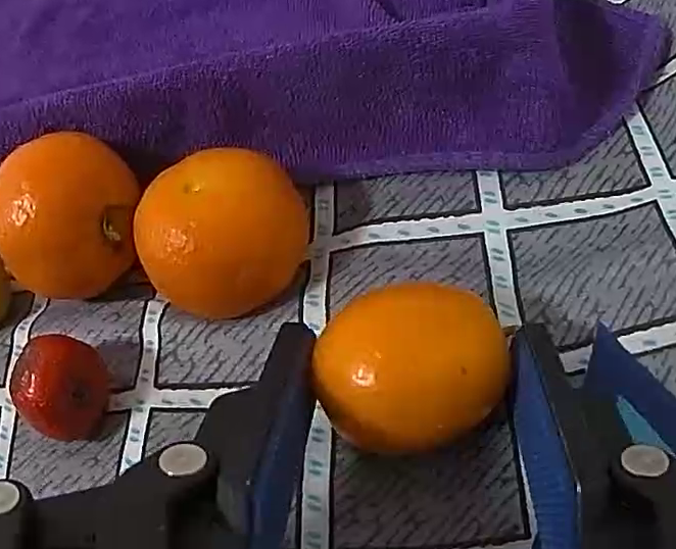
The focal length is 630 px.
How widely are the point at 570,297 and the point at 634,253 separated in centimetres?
1.8

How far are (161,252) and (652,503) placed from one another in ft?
0.353

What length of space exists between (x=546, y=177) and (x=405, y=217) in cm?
3.6

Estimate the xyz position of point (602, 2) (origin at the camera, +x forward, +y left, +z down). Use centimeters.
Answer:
(17.1, -8.2, -8.4)

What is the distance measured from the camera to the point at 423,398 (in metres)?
0.103

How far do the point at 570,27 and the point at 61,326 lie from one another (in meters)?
0.157

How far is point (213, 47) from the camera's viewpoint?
0.205 m

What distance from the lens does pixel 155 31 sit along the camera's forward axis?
0.222 meters

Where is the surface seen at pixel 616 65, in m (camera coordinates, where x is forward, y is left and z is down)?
(0.154, -0.076, -0.056)

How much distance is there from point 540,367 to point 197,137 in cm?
10.3

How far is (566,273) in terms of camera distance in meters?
0.131

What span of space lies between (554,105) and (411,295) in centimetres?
6.4

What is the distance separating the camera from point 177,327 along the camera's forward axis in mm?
149

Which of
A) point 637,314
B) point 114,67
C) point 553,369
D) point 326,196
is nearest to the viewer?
point 553,369

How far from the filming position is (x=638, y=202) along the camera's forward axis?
134 mm

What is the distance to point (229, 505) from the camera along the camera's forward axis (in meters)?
0.076

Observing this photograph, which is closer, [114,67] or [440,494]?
[440,494]

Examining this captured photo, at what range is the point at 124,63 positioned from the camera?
216mm

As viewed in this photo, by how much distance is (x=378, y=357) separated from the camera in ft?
0.342

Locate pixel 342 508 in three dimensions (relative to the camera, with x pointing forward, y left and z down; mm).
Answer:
(116, 0, 45)

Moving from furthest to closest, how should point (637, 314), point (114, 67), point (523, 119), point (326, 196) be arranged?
point (114, 67), point (326, 196), point (523, 119), point (637, 314)

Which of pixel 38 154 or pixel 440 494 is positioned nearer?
pixel 440 494

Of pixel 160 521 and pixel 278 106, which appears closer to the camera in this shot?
pixel 160 521
